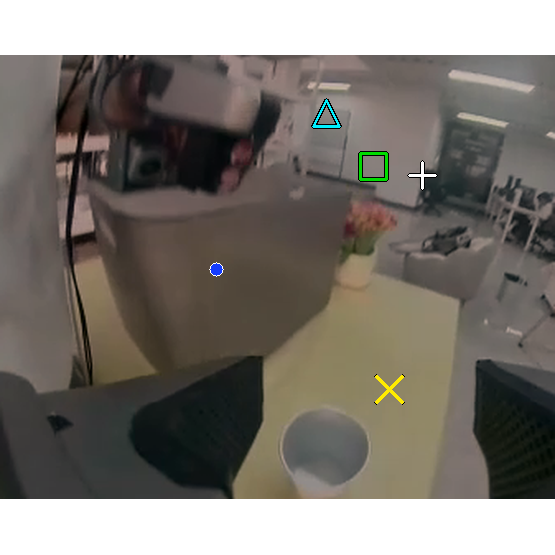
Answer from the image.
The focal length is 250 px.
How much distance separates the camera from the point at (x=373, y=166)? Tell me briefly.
Around 5.30 meters.
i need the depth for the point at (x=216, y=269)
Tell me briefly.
The point at (x=216, y=269) sits about 0.26 meters away.
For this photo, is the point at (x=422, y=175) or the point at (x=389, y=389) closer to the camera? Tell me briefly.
I'd say the point at (x=389, y=389).
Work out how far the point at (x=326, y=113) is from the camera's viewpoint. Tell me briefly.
The point at (x=326, y=113) sits about 5.28 meters away.
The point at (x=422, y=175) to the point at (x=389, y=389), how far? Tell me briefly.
Around 5.81 meters.
